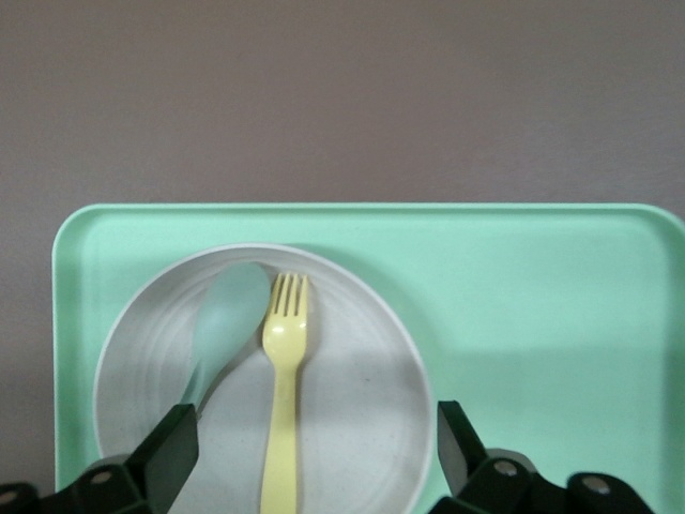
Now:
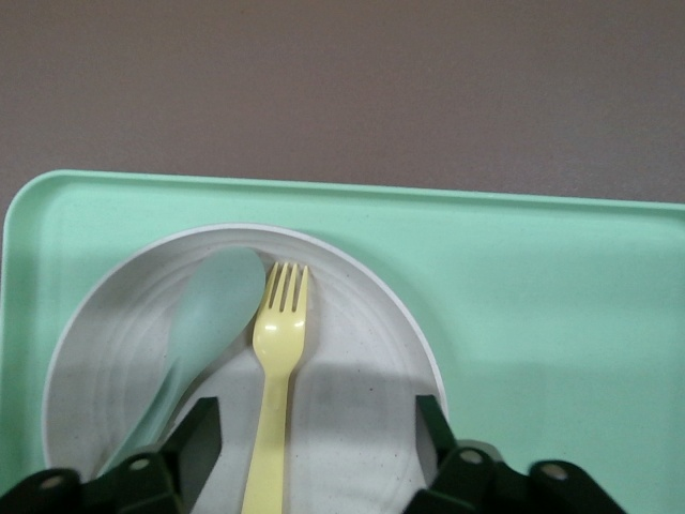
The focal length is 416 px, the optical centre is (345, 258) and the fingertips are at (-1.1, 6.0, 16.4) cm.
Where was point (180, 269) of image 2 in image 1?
[199, 283]
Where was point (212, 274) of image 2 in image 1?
[224, 287]
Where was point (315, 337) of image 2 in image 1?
[316, 336]
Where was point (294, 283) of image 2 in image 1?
[295, 291]
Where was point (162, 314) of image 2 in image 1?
[186, 322]
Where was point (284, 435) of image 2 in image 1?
[295, 422]
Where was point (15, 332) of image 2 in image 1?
[66, 342]
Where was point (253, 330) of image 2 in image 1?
[262, 332]
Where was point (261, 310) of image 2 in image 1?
[268, 315]
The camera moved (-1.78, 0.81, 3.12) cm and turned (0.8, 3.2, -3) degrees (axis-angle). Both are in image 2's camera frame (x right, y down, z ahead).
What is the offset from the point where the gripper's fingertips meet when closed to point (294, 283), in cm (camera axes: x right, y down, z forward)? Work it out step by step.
In image 1: (295, 291)
Lens distortion: small
Without the rotation = (295, 291) rotated by (-0.8, -3.2, 3) degrees = (269, 294)
Shift in x = 269 - 294 = -25 px
Pixels from centre = 269 - 345 = -76 px
Depth = (focal length * move right - pixels from centre * move ahead) / shift = (416 * (-1.78) - (-76) * 3.12) / (-25) = (-740.48 - (-237.12)) / (-25) = -503.36 / (-25) = 20.1 cm
Right of the camera = (x - centre x) * depth / focal length = (294 - 345) * 20.1 / 416 = -2.5 cm
Down from the camera = (y - centre y) * depth / focal length = (283 - 258) * 20.1 / 416 = 1.2 cm
From the fingertips = (right, down, depth) - fingertips = (-2.5, 1.2, 20.1) - (-1.1, 6.0, 16.4) = (-1.4, -4.8, 3.7) cm
Would the fingertips close on that exact spot? no
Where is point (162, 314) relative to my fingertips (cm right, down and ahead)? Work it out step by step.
In image 1: (186, 322)
Lens distortion: small
Without the rotation = (186, 322) rotated by (-0.8, -3.2, 3) degrees = (155, 320)
Shift in x = 155 - 162 = -7 px, too small to triangulate
Estimated depth ≈ 21.7 cm
Right of the camera = (x - centre x) * depth / focal length = (162 - 345) * 21.7 / 416 = -9.5 cm
Down from the camera = (y - centre y) * depth / focal length = (314 - 258) * 21.7 / 416 = 2.9 cm
From the fingertips = (right, down, depth) - fingertips = (-9.5, 2.9, 21.7) - (-1.1, 6.0, 16.4) = (-8.4, -3.1, 5.3) cm
Would the fingertips close on that exact spot? no
